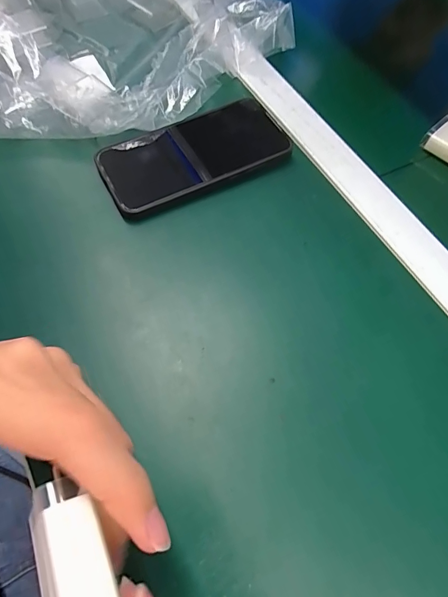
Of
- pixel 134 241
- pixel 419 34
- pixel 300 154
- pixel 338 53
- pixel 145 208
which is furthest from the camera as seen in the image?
pixel 338 53

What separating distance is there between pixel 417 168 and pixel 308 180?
1.635 meters

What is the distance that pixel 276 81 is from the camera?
0.403 meters

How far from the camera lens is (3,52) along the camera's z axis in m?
0.341

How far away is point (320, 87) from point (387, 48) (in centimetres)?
43.2

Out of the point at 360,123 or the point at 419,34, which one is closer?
the point at 419,34

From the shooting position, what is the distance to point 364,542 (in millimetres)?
353

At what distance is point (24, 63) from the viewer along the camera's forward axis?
0.373m

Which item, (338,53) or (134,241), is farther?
(338,53)

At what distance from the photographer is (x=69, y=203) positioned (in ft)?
1.246

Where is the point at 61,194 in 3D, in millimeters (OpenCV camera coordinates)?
(-158, -102, 372)

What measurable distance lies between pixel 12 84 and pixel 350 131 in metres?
1.422

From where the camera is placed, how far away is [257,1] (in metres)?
0.377

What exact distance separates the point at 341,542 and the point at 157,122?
0.423 meters

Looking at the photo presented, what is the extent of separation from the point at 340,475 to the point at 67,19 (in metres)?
0.571

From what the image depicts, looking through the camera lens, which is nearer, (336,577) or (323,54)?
(336,577)

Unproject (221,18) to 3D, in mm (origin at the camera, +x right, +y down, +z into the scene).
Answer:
(-3, -281, 384)

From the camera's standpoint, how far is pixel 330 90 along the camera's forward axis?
153.7cm

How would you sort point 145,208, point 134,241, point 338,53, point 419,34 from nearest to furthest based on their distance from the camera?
point 145,208, point 134,241, point 419,34, point 338,53

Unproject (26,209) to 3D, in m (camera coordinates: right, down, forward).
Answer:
(-0.199, -0.090, 0.385)

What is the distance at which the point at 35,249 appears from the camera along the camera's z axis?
0.416 m

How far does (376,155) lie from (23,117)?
1.485 meters

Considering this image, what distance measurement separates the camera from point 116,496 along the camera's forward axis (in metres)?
0.124
